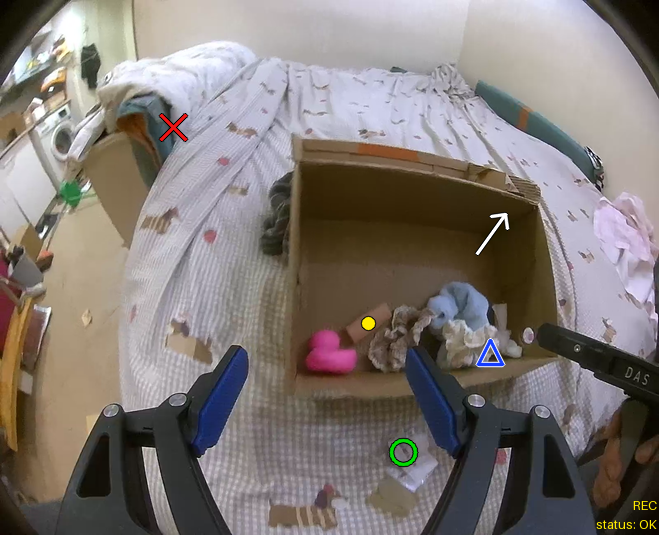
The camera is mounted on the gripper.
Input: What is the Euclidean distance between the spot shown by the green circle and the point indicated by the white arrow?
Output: The distance is about 293 mm.
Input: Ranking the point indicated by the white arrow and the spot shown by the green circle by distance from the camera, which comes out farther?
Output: The point indicated by the white arrow lies farther out.
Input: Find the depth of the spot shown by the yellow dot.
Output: That's 264 mm.
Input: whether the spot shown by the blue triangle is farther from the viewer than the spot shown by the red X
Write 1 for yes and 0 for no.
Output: 0
